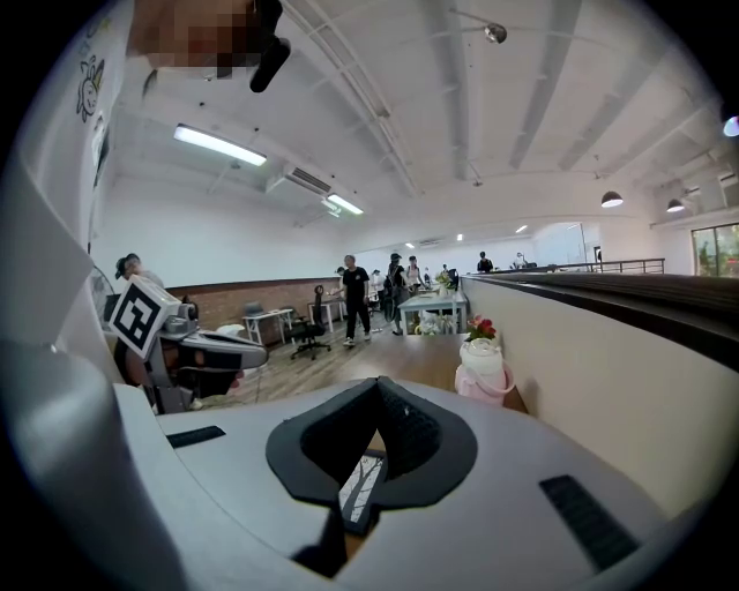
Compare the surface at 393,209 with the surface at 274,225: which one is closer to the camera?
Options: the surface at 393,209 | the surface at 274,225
the surface at 274,225

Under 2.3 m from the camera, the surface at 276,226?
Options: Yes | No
No

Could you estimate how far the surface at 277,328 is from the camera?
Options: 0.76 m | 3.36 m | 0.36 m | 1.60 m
3.36 m

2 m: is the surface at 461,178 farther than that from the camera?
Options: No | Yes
Yes

